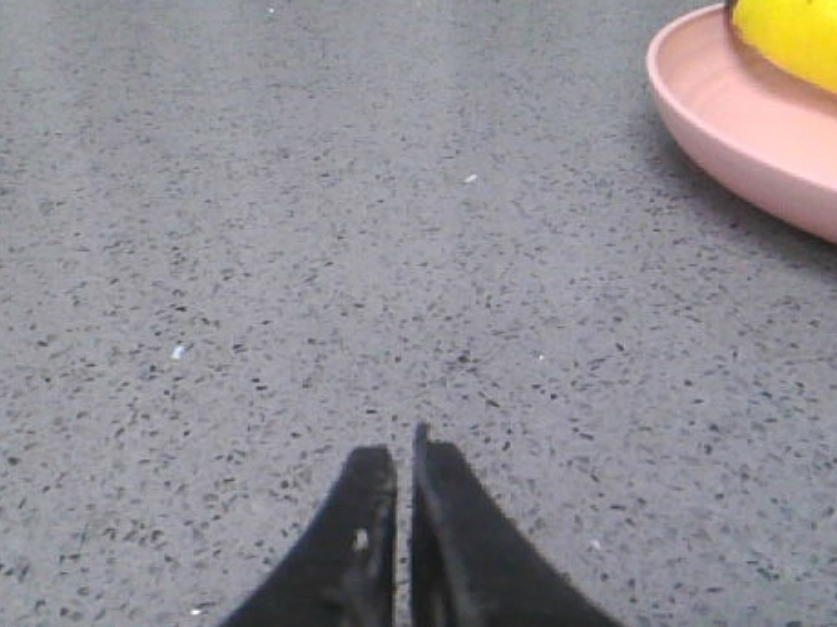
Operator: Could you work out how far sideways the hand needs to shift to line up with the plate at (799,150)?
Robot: 13.5 cm right.
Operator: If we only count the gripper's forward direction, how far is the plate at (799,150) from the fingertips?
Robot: ~19.7 cm.
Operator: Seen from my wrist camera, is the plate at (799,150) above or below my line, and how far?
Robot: 1.3 cm up.
